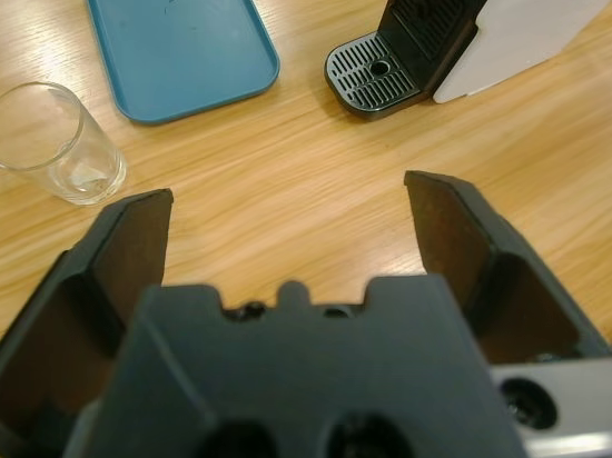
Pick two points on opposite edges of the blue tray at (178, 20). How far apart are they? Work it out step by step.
Physical size ≈ 17.3 cm
Edges: (101, 48), (253, 3)
Size in pixels = √((253 − 101)² + (48 − 3)²) = 159 px
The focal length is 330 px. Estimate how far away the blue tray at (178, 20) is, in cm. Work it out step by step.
Depth = focal length × physical size / size in pixels = 330 × 17.3 / 159 = 35.9 cm
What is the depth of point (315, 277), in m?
0.29
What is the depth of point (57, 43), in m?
0.35
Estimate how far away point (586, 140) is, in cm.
34.7
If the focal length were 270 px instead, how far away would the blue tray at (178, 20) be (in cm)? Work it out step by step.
Depth = focal length × physical size / size in pixels = 270 × 17.3 / 159 = 29.4 cm
